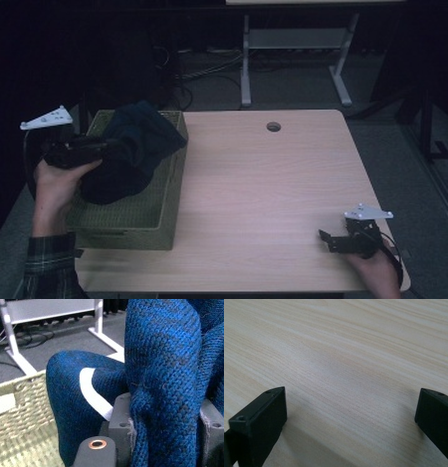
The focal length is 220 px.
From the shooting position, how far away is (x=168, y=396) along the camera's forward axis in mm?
74

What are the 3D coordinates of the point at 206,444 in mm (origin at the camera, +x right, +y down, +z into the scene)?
(34, 22, 72)

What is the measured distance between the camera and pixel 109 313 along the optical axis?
258.4 cm

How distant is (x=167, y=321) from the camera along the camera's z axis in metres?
0.081

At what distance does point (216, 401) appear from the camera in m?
0.089

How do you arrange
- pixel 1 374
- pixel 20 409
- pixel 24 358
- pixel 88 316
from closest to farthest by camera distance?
pixel 20 409, pixel 1 374, pixel 24 358, pixel 88 316

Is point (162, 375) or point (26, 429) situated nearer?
point (162, 375)

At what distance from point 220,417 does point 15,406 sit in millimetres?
339

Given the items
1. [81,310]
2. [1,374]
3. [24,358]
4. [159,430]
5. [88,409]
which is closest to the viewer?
[159,430]

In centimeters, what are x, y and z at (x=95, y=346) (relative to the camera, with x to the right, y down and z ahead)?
(-14.1, -32.4, 198.4)

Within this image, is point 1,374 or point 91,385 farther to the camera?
point 1,374

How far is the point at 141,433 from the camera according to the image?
0.255 ft

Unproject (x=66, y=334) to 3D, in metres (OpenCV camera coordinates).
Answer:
(-0.415, -0.451, 2.120)

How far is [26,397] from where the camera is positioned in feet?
1.173

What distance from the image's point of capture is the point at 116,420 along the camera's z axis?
81 mm

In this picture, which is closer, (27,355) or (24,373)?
(24,373)

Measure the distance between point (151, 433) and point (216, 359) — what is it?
41mm

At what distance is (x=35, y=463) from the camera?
35.1 centimetres

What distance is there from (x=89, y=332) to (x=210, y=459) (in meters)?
2.173

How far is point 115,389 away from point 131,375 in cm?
3.7

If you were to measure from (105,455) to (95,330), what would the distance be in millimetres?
2133

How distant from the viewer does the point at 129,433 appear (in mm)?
75

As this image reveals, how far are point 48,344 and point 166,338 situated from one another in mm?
1992
